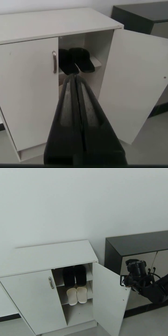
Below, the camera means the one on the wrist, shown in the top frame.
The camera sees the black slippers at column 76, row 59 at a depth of 721 mm.
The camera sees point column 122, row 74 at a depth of 662 mm.
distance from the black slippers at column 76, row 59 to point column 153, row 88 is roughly 340 mm
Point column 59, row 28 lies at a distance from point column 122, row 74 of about 328 mm.
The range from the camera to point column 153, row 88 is 644 mm.
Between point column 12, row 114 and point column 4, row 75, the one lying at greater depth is point column 12, row 114.
